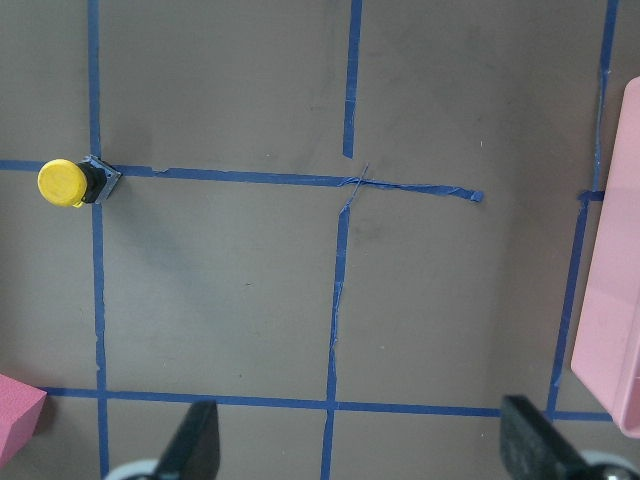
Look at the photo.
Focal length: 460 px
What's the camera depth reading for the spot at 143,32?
approx. 427mm
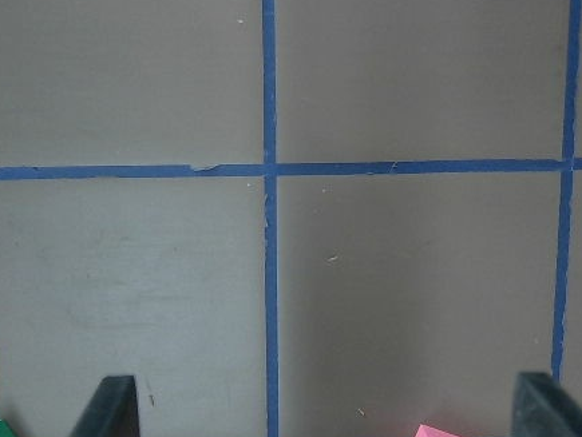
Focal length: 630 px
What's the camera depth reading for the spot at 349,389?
approx. 522mm
